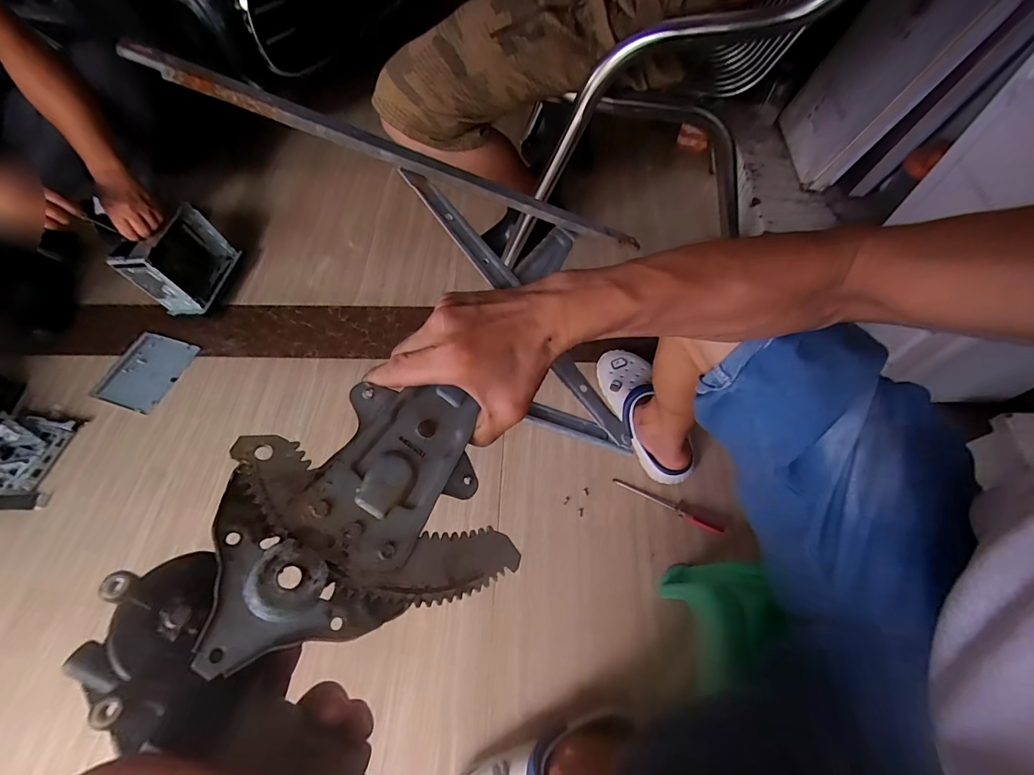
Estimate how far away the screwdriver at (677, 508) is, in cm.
78.9
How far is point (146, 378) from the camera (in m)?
0.975
